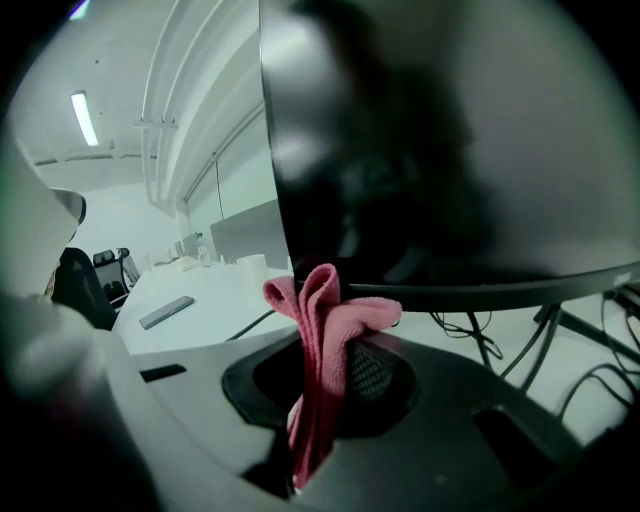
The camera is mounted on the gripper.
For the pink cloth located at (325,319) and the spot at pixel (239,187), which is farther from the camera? It's the spot at pixel (239,187).
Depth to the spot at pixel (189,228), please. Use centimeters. The camera is 234.8 centimeters from the spot at pixel (189,228).
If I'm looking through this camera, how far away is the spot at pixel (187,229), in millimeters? I'd say 2328 millimeters.
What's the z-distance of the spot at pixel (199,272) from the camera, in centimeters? Estimated at 72.7 centimeters.
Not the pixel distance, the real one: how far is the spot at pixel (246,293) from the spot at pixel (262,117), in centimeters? Straight line: 110.9 centimeters.
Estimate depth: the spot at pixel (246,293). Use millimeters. 410 millimeters from the camera.
